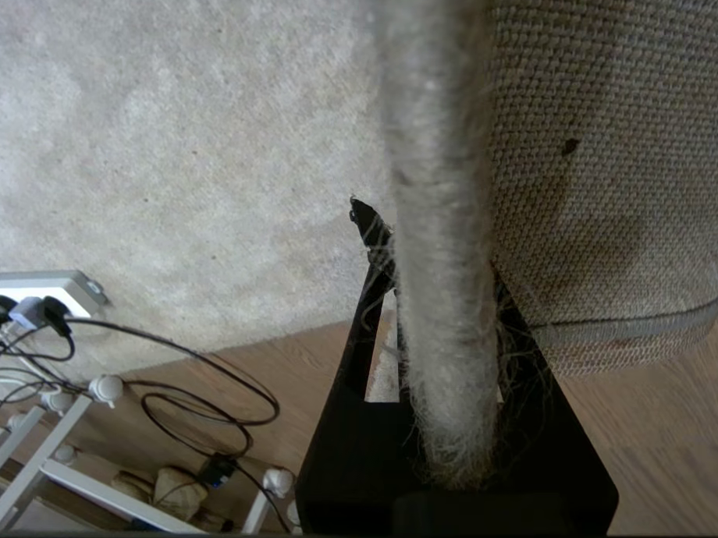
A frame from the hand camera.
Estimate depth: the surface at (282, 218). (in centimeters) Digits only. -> 44.9
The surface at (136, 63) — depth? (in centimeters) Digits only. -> 37.6
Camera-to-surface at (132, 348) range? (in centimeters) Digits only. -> 73.5
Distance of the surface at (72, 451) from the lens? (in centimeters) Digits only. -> 123.0
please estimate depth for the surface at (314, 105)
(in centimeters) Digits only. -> 35.4
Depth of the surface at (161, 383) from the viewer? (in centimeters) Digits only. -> 79.2
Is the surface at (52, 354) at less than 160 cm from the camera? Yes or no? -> Yes.
